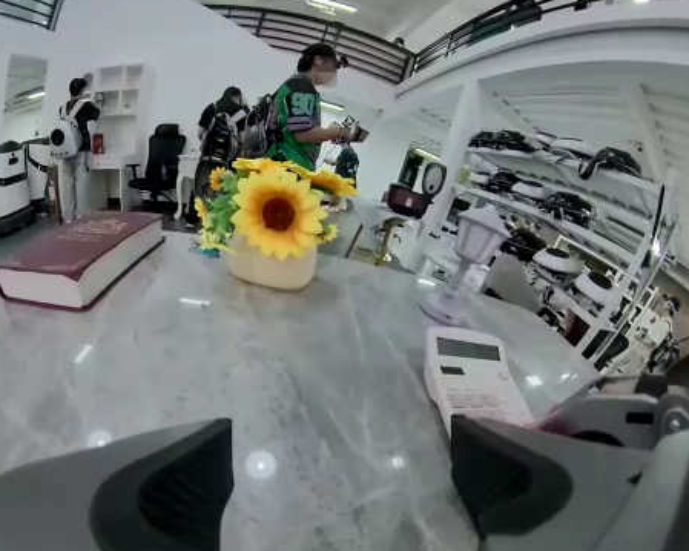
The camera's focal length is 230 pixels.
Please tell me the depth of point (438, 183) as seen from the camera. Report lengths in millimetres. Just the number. 1770
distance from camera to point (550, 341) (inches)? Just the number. 16.8
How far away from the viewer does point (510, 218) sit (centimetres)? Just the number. 188.3
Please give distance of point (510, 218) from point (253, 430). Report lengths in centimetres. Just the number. 245.2
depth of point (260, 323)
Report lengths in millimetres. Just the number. 234
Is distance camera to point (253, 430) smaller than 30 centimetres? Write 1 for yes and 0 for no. 1
